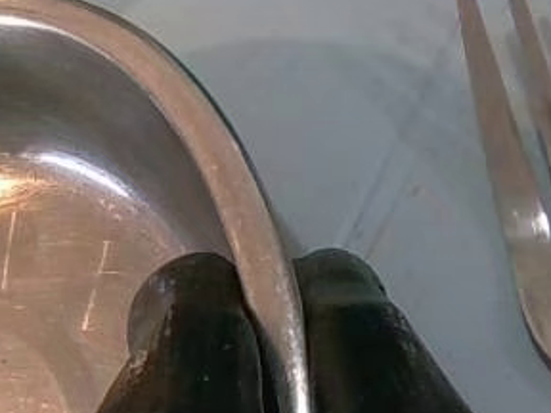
(1) For this image, determine the depth of the spot at (159, 243). Use m. Answer in a sentence.
Solution: Relative to the camera, the spot at (159, 243) sits at a depth of 0.125 m.
(2) So how far away from us is the spot at (527, 303) in this picture (m)? Answer in a sentence.
Solution: By my estimate, the spot at (527, 303) is 0.107 m from the camera.
(3) Find the difference in distance from the camera, the spot at (87, 173) versus the spot at (192, 339). Use m. Answer in a sentence.
Solution: Measured from the camera, the spot at (87, 173) sits behind the spot at (192, 339) by 0.066 m.
(4) How far is the spot at (66, 171) from me, looking through this camera (m)? Answer in a sentence.
Solution: From where the picture was taken, the spot at (66, 171) is about 0.143 m away.
(5) what is distance of the spot at (408, 73) to the camera
Use m. Answer in a sentence.
Solution: The scene depth at the spot at (408, 73) is 0.141 m.
(6) Give the depth of the spot at (50, 104) relative to the camera. Use m. Answer in a sentence.
Solution: The depth of the spot at (50, 104) is 0.134 m.
(7) What is the true 3D distance from the spot at (87, 173) to the spot at (159, 243) (m)? Answer in a sentence.
Solution: From the spot at (87, 173) to the spot at (159, 243) it is 0.025 m.
